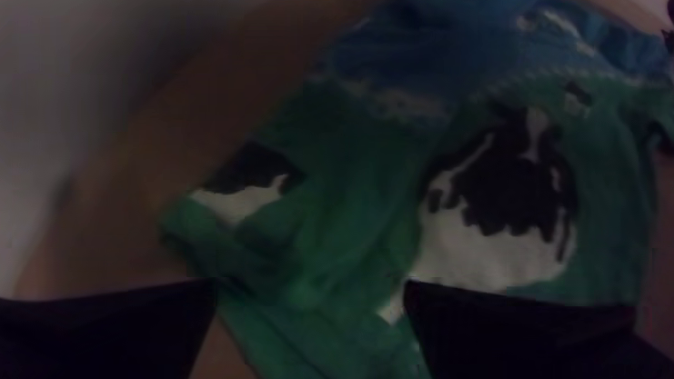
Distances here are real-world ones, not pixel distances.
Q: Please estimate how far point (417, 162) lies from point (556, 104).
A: In the real scene, point (417, 162) and point (556, 104) are separated by 167 millimeters, point to point.
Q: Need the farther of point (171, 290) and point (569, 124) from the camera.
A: Out of point (171, 290) and point (569, 124), the one further from the camera is point (569, 124).
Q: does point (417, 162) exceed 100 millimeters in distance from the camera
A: Yes.
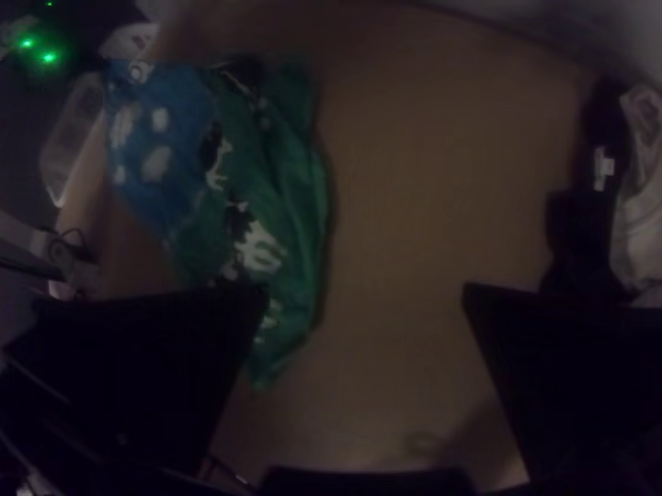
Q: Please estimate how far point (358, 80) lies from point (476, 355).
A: In the real scene, point (358, 80) and point (476, 355) are separated by 382 millimeters, point to point.
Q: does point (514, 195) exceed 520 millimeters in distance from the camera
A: No.
